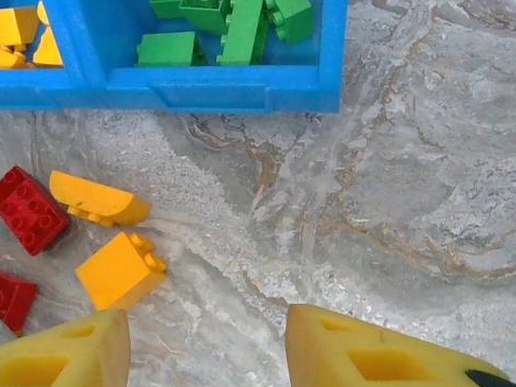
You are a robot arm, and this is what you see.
Which side of the red lego located at (25, 205), left or right, should a spoon go if it must sit between the red lego located at (25, 205) and the green brick located at (243, 40) in the picture? right
Reading the image from its right edge, does the red lego located at (25, 205) come later than the green lego located at (290, 8)? yes
